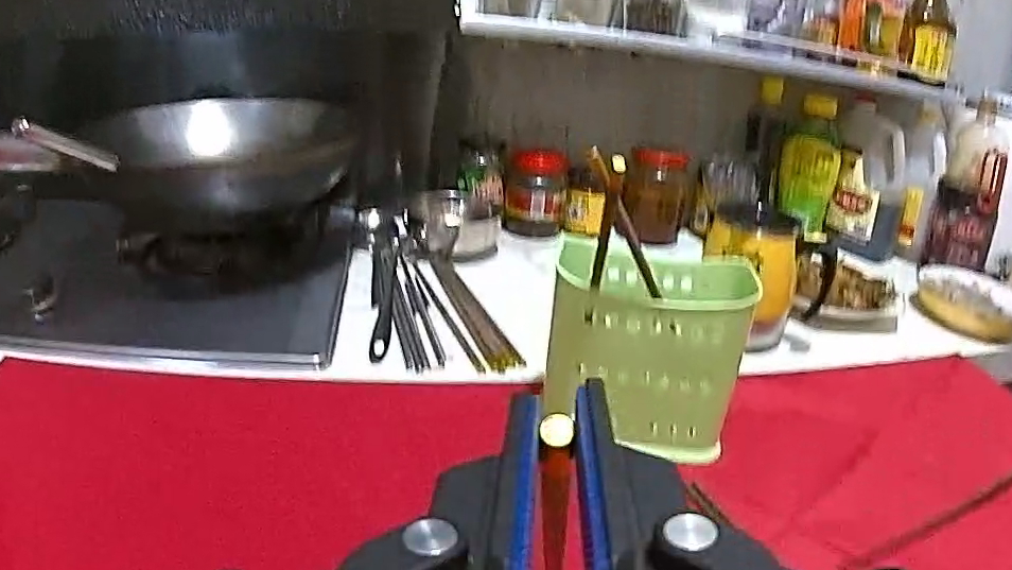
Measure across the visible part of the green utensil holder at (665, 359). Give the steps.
Actual span ≈ 13.2 cm
Edges: (549, 337), (738, 364)
Span in pixels = √((738 - 549)² + (364 - 337)²) = 191 px
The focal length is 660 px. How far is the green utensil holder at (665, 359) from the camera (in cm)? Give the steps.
Distance = focal length · actual span / span in pixels = 660 · 13.2 / 191 = 45.6 cm
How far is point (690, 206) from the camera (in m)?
0.989
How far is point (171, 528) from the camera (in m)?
0.320
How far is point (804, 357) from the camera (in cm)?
64.5
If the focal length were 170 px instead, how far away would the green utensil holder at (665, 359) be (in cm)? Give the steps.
Distance = focal length · actual span / span in pixels = 170 · 13.2 / 191 = 11.7 cm
